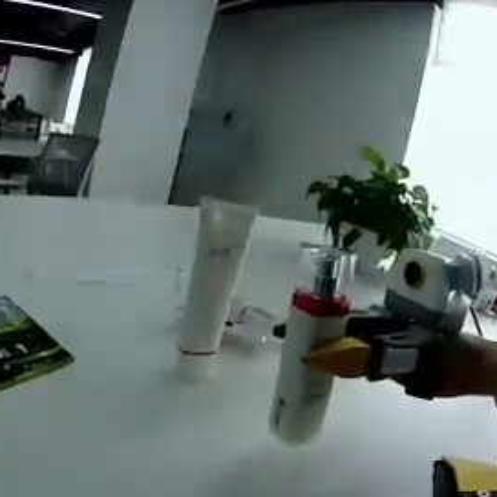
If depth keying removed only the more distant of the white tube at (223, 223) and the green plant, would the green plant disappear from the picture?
Yes.
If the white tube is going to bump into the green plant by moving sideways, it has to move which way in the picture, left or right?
Right.
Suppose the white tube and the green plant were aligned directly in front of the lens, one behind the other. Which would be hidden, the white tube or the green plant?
The green plant.
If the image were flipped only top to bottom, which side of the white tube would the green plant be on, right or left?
Right.
